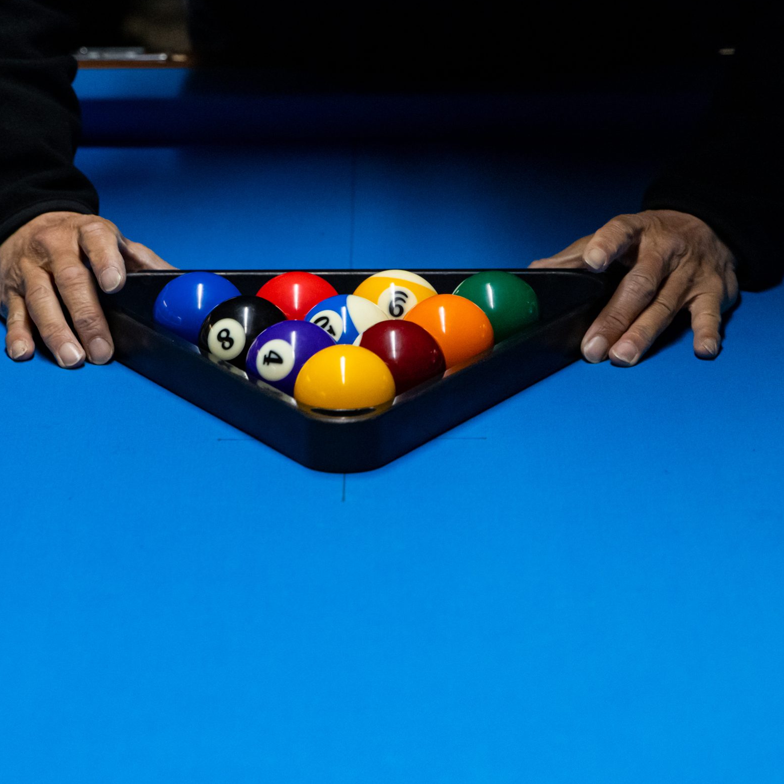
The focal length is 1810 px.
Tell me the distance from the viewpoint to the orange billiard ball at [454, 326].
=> 115 cm
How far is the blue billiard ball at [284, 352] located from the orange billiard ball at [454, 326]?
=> 11 cm
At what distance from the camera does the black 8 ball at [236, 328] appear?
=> 115 cm
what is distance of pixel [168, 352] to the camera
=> 115 cm
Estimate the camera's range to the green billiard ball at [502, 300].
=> 118 cm
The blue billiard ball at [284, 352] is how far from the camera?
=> 111 cm
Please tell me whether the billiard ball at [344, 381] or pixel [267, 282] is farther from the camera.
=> Pixel [267, 282]
